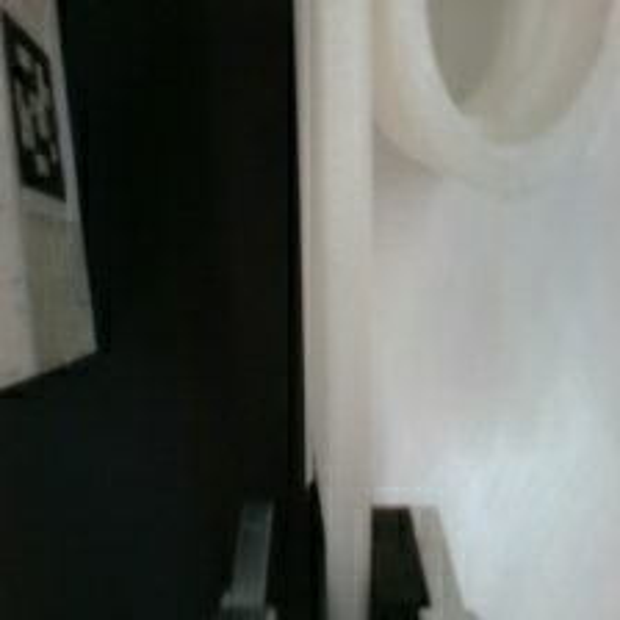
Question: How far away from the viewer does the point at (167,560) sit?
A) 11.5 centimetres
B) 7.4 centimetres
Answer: A) 11.5 centimetres

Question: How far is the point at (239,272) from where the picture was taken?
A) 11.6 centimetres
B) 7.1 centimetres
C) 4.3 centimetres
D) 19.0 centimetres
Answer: A) 11.6 centimetres

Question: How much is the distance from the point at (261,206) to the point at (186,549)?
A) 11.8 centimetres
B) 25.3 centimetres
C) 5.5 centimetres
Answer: C) 5.5 centimetres

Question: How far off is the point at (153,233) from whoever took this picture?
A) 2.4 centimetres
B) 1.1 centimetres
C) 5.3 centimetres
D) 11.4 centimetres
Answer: D) 11.4 centimetres

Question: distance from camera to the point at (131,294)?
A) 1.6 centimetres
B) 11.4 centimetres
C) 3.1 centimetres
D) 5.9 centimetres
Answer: B) 11.4 centimetres

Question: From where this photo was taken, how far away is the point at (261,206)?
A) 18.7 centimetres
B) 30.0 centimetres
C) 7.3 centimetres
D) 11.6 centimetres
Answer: D) 11.6 centimetres

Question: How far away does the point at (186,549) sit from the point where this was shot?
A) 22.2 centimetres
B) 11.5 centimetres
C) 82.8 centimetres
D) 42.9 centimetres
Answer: B) 11.5 centimetres

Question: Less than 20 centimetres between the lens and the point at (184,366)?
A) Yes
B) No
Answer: A) Yes

